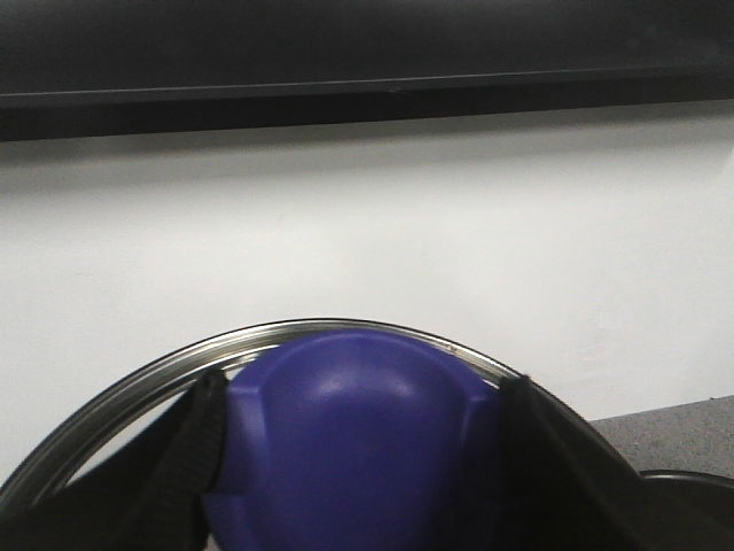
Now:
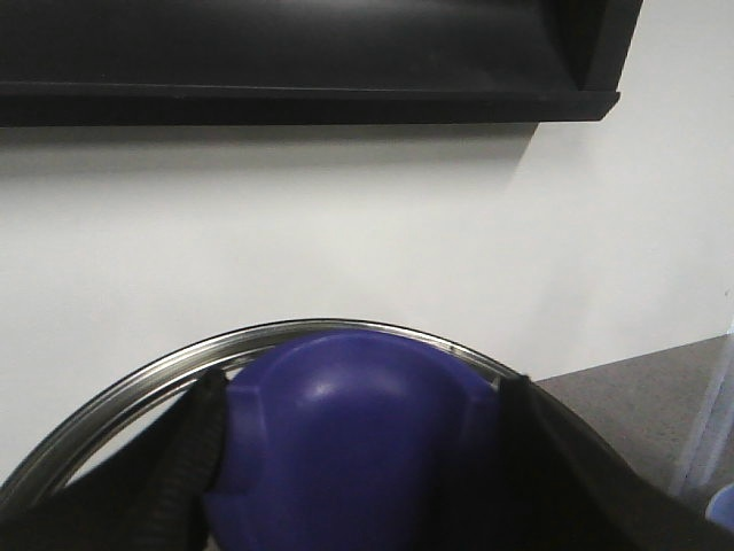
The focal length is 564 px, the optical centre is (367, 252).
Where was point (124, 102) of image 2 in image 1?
[339, 105]
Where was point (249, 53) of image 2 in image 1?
[454, 47]
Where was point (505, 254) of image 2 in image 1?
[710, 254]
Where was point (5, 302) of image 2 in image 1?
[217, 299]
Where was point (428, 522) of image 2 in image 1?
moved
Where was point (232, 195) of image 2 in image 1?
[420, 195]
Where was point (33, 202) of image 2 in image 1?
[244, 206]
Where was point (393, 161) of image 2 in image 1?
[587, 153]
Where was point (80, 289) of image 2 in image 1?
[280, 288]
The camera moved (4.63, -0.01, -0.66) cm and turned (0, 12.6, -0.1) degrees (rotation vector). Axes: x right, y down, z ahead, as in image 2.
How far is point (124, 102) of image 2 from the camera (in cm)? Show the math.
In image 1: (339, 105)
Lens distortion: small
Corrected for the turn = (339, 105) rotated by (0, -12.6, 0.1) degrees = (211, 100)
Disparity in x = 211 − 124 = 87 px
Pixels from centre = 211 − 367 = -156 px
Depth = (focal length × move right − pixels from centre × move ahead) / disparity = (564 × 4.63 − (-156) × (-0.66)) / 87 = (2611.32 − 102.96) / 87 = 2508.36 / 87 = 28.8 cm
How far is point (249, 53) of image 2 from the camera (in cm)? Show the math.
In image 1: (454, 47)
Lens distortion: small
Corrected for the turn = (454, 47) rotated by (0, -12.6, 0.1) degrees = (330, 49)
Disparity in x = 330 − 249 = 81 px
Pixels from centre = 330 − 367 = -37 px
Depth = (focal length × move right − pixels from centre × move ahead) / disparity = (564 × 4.63 − (-37) × (-0.66)) / 81 = (2611.32 − 24.42) / 81 = 2586.9 / 81 = 31.9 cm
